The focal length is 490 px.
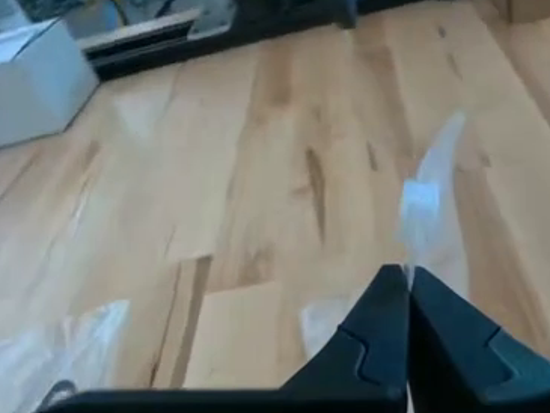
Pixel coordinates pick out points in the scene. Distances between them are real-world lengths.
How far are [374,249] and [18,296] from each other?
0.769 feet

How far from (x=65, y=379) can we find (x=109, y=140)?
0.837ft

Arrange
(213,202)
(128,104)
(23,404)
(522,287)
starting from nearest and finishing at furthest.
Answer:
(522,287)
(23,404)
(213,202)
(128,104)

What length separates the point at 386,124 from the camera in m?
0.351

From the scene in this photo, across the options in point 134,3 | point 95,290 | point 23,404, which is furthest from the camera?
point 134,3

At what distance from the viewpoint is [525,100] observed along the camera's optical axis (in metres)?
0.317

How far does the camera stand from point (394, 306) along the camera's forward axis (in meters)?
0.079

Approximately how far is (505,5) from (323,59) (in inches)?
6.75

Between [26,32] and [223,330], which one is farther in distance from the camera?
[26,32]

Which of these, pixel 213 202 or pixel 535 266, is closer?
pixel 535 266

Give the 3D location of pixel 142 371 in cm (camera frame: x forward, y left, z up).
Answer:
(26.1, 6.5, -8.3)

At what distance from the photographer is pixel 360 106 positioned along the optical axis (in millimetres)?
383

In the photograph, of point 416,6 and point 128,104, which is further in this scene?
point 128,104

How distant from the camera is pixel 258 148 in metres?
0.386

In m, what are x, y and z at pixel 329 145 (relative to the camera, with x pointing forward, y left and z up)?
(0.356, -0.040, 0.045)

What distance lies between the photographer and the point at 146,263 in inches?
12.83

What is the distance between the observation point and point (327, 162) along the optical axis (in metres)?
0.342

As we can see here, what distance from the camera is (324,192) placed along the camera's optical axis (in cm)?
31.9

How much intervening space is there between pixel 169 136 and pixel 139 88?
13.1 centimetres

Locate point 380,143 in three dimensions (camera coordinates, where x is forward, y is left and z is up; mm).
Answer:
(337, -74, 44)

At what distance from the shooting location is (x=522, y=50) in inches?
14.36

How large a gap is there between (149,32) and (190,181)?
31.5 centimetres

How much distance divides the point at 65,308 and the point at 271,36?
0.354m
